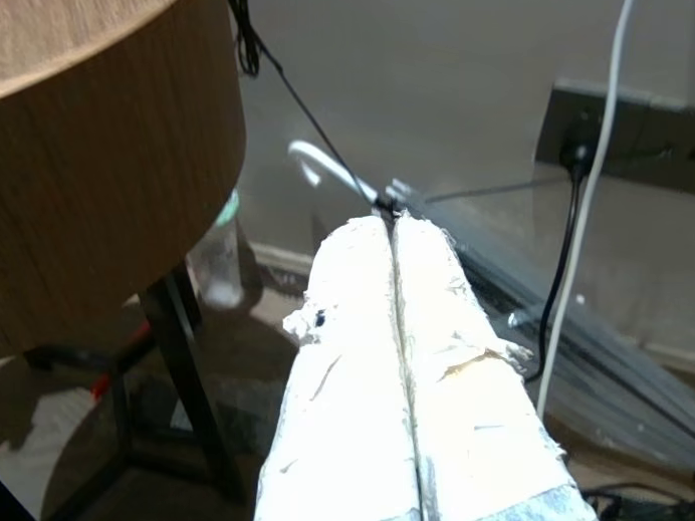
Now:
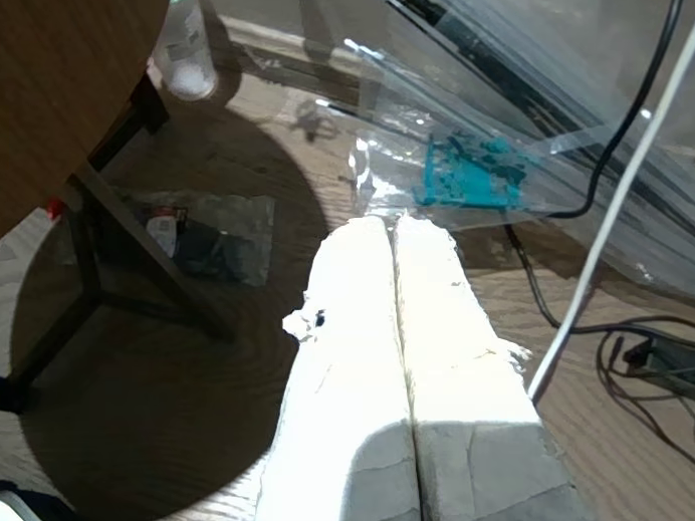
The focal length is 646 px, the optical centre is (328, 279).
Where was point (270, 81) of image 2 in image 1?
[286, 294]
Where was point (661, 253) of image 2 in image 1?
[613, 414]
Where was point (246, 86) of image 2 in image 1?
[266, 299]
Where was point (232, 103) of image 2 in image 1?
[254, 312]
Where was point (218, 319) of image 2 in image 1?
[235, 475]
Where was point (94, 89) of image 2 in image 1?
[194, 222]
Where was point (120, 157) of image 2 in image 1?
[157, 351]
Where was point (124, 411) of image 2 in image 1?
out of view
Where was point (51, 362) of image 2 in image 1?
out of view
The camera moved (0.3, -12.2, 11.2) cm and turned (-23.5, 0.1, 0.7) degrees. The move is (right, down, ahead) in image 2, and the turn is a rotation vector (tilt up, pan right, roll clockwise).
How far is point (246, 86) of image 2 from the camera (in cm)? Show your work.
Match in image 1: (266, 299)
Lens distortion: small
Without the rotation = (266, 299) rotated by (23.5, -0.1, -0.7) degrees = (259, 22)
Shift in y = 22 − 86 = -64 px
Pixels from centre = 22 − 279 = -257 px
Depth = (focal length × move down − pixels from centre × move ahead) / shift = (646 × (-12.2) − (-257) × 11.2) / (-64) = (-7881.2 − (-2878.4)) / (-64) = -5002.8 / (-64) = 78.2 cm
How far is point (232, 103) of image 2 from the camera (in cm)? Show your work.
Match in image 1: (254, 312)
Lens distortion: small
Without the rotation = (254, 312) rotated by (23.5, -0.1, -0.7) degrees = (247, 37)
Shift in y = 37 − 103 = -66 px
Pixels from centre = 37 − 279 = -242 px
Depth = (focal length × move down − pixels from centre × move ahead) / shift = (646 × (-12.2) − (-242) × 11.2) / (-66) = (-7881.2 − (-2710.4)) / (-66) = -5170.8 / (-66) = 78.3 cm
